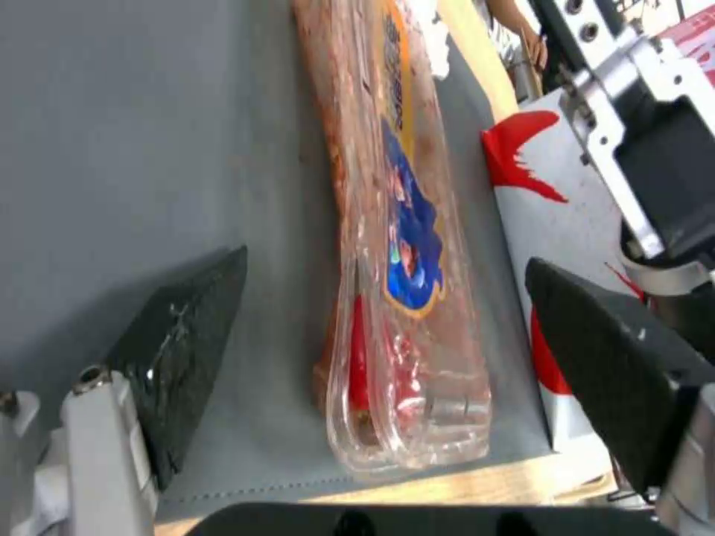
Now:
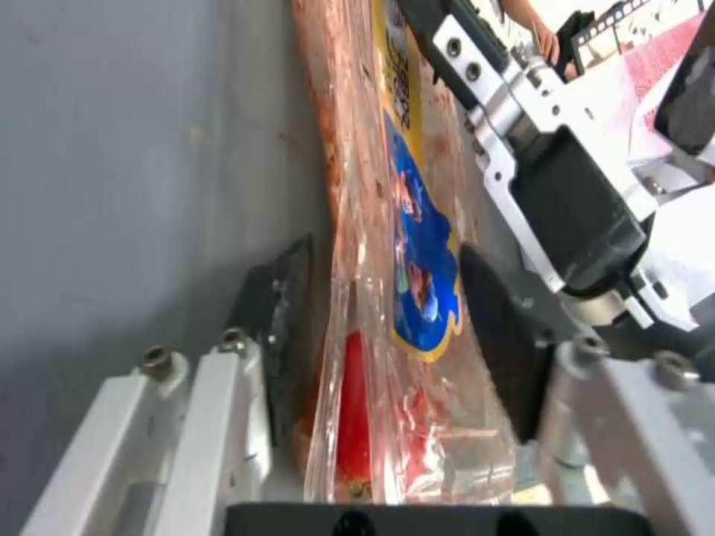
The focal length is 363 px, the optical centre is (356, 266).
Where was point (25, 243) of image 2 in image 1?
[133, 242]
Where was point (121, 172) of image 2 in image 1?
[188, 188]
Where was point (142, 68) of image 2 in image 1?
[198, 106]
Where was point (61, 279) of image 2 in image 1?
[156, 267]
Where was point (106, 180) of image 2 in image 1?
[179, 194]
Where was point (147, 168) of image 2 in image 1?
[205, 184]
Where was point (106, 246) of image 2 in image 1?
[182, 244]
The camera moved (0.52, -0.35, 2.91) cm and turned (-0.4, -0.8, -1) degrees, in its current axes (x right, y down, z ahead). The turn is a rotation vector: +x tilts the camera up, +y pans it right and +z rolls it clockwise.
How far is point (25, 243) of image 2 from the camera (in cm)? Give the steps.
In image 1: (133, 242)
Lens distortion: small
Without the rotation = (133, 242) rotated by (0.4, 0.8, 1) degrees = (140, 236)
Shift in x = 140 - 25 = 115 px
Pixels from centre = 140 - 356 = -216 px
Depth = (focal length * move right - pixels from centre * move ahead) / shift = (363 * 0.52 - (-216) * 2.91) / 115 = (188.76 - (-628.56)) / 115 = 817.32 / 115 = 7.1 cm
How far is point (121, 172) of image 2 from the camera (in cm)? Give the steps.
In image 1: (188, 188)
Lens distortion: small, but non-square pixels can throw off triangulation
Depth ≈ 8.7 cm
